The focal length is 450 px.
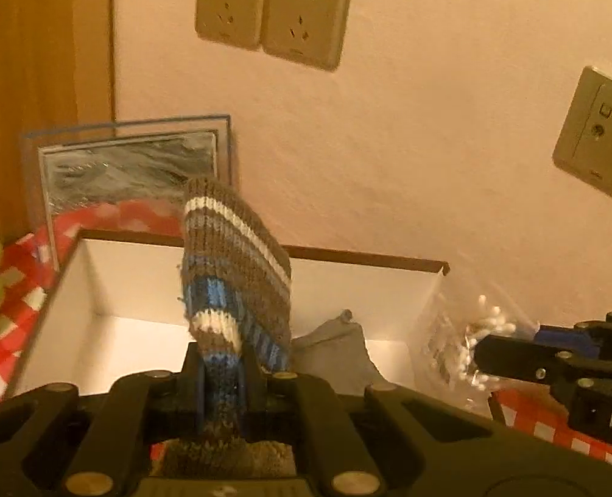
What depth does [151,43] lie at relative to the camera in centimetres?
47.7

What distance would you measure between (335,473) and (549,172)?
0.362 meters

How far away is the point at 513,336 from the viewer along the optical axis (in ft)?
0.596

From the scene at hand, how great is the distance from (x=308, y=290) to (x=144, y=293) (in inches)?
6.08

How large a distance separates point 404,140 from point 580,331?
10.07 inches

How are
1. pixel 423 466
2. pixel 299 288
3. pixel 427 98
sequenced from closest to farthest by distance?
pixel 423 466
pixel 427 98
pixel 299 288

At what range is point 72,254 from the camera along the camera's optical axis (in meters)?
0.344

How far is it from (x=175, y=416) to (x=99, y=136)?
380mm

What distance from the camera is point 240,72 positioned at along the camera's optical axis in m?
0.447

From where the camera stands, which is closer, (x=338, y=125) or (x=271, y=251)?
(x=271, y=251)

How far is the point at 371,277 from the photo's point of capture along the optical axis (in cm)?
41.3

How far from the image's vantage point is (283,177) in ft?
1.605

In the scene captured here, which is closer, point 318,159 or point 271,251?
point 271,251

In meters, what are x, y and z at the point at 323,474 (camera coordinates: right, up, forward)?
(0.004, -0.034, 0.064)

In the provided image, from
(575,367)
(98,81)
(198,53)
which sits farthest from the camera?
(98,81)

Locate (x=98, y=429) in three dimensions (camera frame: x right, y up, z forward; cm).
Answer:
(-3.6, -3.2, 7.0)

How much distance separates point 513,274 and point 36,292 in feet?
1.617

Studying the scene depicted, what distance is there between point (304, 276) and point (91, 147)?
23.7 centimetres

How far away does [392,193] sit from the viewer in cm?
43.6

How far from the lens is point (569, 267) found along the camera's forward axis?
37.1cm

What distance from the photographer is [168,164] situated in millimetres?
439

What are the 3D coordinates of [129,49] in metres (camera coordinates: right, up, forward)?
(-0.211, 0.250, 0.497)

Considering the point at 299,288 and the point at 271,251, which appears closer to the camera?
the point at 271,251
